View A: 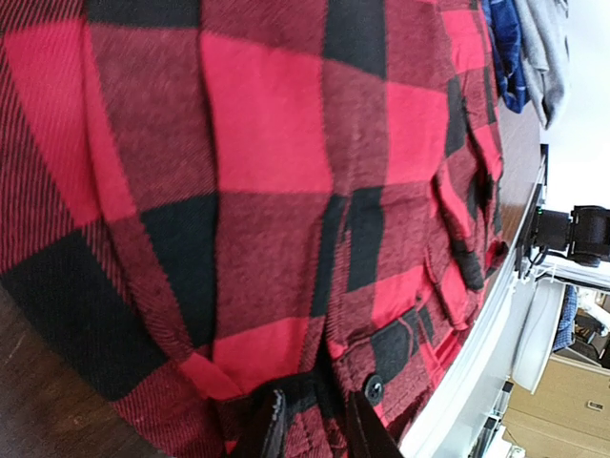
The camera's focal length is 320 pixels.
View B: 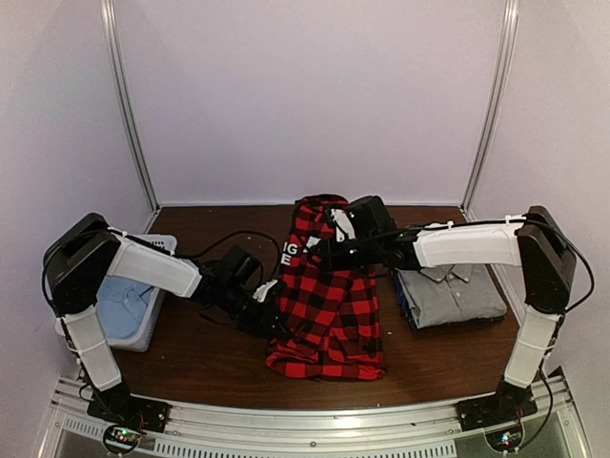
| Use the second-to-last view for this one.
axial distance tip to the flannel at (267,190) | 0.9 cm |
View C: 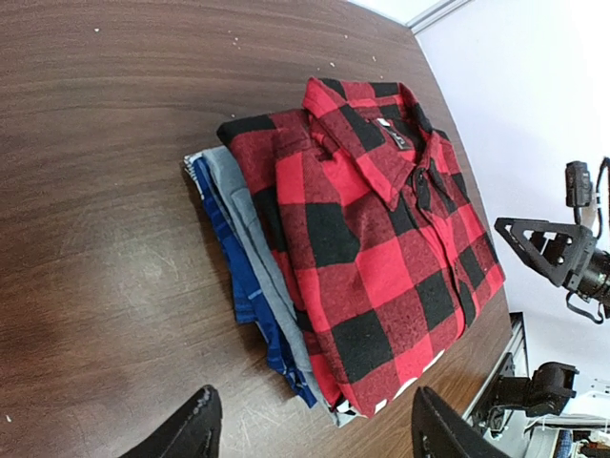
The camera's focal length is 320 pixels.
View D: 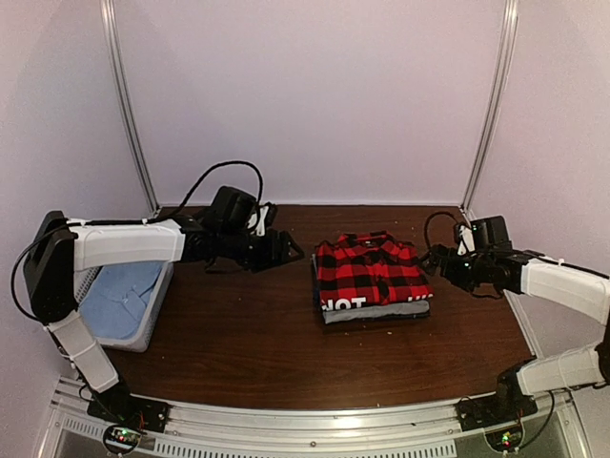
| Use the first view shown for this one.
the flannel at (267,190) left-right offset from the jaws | 1.2 cm to the left |
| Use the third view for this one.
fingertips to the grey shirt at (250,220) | 14.0 cm |
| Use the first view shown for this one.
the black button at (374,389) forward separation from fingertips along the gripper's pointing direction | 1.4 cm |
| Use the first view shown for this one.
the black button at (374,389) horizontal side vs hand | right |
